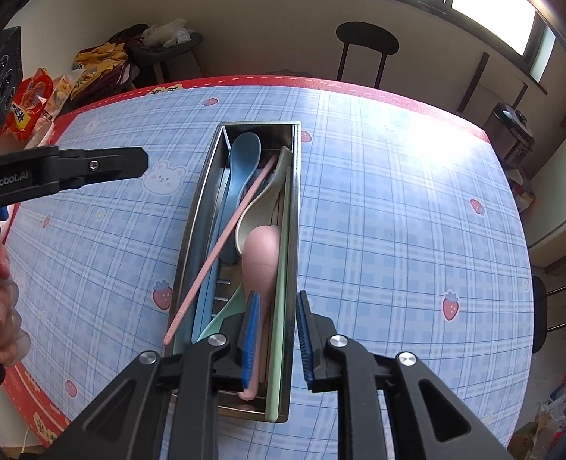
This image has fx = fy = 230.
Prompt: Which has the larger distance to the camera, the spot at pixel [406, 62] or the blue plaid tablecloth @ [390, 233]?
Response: The spot at pixel [406, 62], it's more distant.

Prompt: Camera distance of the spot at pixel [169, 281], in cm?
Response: It's 20.6 cm away.

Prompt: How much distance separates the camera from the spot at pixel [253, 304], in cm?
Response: The camera is 10.5 cm from the spot at pixel [253, 304].

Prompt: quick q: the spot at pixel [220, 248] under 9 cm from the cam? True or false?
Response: False.

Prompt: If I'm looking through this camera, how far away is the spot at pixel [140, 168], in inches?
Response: About 4.4 in from the camera.

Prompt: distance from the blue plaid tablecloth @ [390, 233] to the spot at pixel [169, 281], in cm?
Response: 23.3 cm or so.

